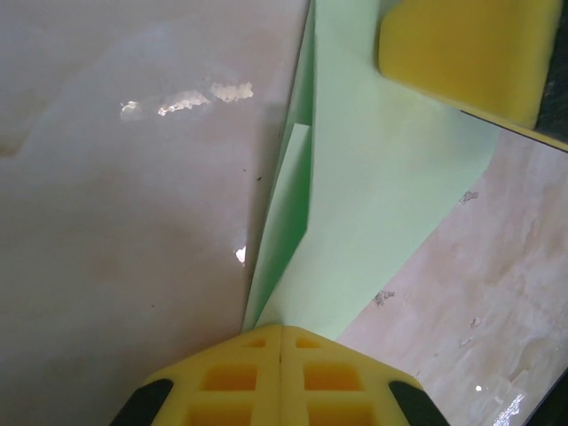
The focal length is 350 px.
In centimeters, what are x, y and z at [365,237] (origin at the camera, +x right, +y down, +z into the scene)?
(2.6, 0.6, 10.5)

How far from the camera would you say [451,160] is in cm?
12.0

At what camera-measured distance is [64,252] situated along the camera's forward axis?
2.38 inches

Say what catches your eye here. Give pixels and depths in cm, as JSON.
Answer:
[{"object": "paper plane", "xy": [373, 195], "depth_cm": 10.2}]

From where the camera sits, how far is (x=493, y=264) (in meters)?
0.161

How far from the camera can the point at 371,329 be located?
119 mm

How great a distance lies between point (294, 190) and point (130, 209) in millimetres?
38

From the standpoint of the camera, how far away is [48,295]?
0.061 m

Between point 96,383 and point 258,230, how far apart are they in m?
0.046

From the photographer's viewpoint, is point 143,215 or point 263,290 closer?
point 143,215

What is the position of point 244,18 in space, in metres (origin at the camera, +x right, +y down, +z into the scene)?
(-0.007, -0.039, 0.068)

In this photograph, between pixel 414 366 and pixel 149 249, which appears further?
pixel 414 366

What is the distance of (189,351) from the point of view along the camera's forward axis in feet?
0.263

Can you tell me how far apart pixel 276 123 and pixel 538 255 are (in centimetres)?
18.9

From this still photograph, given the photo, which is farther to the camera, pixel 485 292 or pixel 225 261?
pixel 485 292

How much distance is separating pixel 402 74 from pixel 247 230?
0.172 ft

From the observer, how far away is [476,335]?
17.1 cm

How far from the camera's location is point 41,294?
2.36 inches
